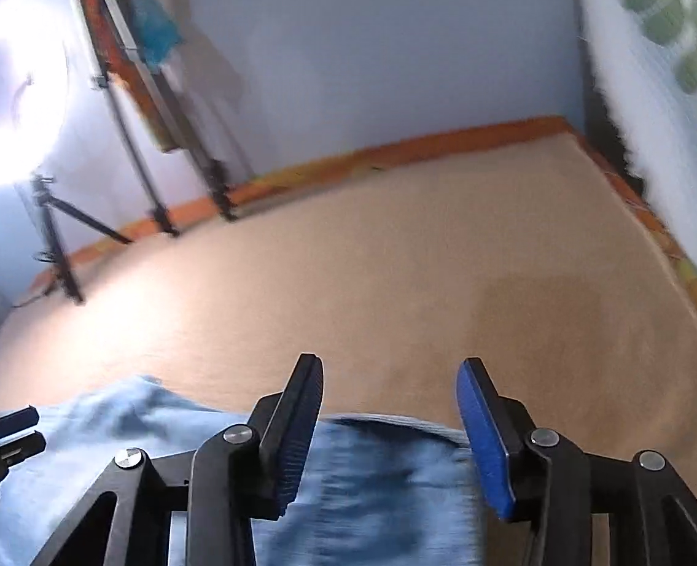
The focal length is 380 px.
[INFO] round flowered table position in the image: Not in the image
[INFO] real distance the spot at column 487, row 245 to the tripod at column 52, row 232 (millimetres): 579
[INFO] distance from camera to the spot at column 256, row 296 (millimetres): 346
